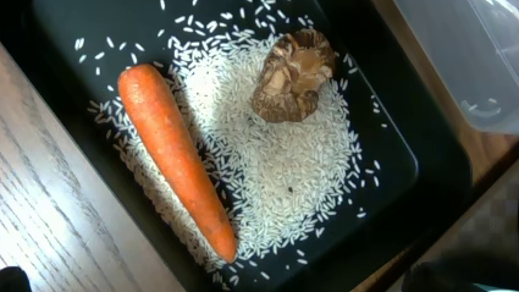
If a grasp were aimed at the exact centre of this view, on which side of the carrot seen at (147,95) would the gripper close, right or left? right
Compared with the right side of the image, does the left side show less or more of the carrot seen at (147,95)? more
